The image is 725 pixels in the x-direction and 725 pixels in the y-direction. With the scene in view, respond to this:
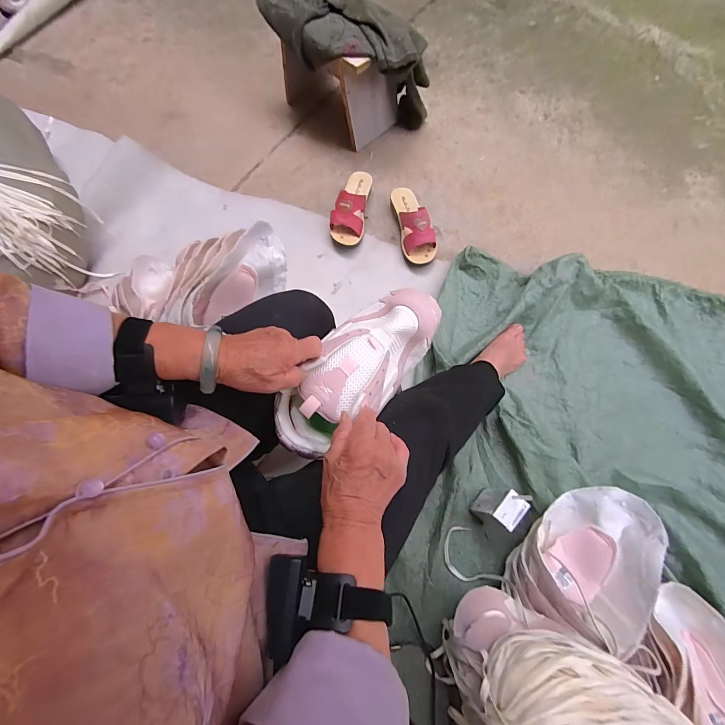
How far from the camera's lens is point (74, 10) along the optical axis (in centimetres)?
120.3

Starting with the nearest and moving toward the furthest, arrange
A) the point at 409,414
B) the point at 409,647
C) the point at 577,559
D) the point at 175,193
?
the point at 409,414 → the point at 577,559 → the point at 409,647 → the point at 175,193

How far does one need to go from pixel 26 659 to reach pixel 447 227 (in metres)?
0.969

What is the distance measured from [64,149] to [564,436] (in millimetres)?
1523

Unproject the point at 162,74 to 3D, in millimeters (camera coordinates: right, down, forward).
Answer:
(-600, -863, 1044)

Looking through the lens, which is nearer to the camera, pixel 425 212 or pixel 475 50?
pixel 425 212

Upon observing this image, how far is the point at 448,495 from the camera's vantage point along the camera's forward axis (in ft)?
2.216

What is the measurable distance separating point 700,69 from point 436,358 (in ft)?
4.201

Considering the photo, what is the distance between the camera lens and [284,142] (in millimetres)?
1019

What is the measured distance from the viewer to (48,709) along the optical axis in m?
0.140

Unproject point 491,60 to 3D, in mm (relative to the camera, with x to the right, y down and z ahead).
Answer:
(407, -954, 1101)

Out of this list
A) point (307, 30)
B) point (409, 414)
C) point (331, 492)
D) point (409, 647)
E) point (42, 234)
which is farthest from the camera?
point (307, 30)

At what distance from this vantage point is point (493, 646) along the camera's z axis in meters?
0.469

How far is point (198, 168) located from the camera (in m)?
1.030

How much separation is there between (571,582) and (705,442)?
17.60 inches

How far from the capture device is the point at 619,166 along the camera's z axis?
3.142 feet

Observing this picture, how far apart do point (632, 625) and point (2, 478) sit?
73.5 cm

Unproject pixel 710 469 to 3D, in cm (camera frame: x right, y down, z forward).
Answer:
(70.6, 21.6, 70.7)

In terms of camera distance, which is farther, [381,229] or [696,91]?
[696,91]

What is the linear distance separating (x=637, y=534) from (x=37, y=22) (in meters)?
2.162

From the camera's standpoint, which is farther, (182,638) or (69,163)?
(69,163)

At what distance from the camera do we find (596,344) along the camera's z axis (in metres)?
0.789

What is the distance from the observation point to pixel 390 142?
100.1cm
